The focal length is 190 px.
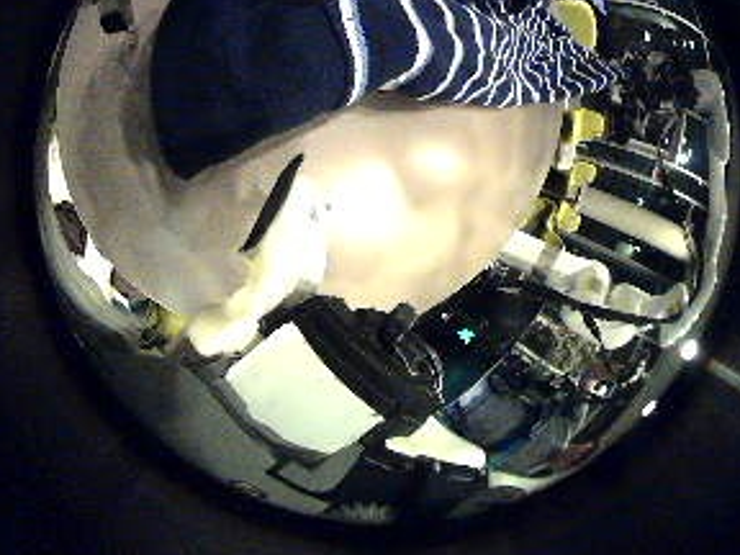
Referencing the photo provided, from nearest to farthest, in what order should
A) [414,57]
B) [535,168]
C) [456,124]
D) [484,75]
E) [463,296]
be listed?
[414,57]
[484,75]
[456,124]
[535,168]
[463,296]

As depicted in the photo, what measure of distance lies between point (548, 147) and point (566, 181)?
3.12 meters

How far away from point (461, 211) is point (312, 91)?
0.21 m

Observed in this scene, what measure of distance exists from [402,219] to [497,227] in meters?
0.22

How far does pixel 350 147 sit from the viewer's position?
0.11 meters

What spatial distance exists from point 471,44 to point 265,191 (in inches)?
6.02

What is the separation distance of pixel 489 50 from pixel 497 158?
0.521ft

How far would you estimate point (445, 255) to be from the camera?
0.25 metres

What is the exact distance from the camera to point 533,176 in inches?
10.53

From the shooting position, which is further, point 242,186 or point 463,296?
point 463,296

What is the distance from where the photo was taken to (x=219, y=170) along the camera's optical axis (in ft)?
0.28

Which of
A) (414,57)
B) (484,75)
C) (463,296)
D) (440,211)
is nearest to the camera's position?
(414,57)

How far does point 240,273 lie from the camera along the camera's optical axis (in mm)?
139

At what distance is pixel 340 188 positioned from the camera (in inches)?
4.90

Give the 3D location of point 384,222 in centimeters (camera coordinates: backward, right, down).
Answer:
(-16.2, 1.2, -4.5)

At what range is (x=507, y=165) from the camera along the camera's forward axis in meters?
0.20

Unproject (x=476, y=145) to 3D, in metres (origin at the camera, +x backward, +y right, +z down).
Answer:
(-0.152, 0.115, -0.127)

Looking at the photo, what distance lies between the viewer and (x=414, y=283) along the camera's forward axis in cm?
25.0

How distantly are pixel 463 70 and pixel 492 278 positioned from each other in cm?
58.4

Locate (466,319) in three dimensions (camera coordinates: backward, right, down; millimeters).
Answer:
(-431, 203, 109)

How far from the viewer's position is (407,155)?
0.416 ft

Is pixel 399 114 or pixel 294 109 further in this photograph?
pixel 399 114

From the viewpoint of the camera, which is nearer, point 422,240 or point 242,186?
point 242,186
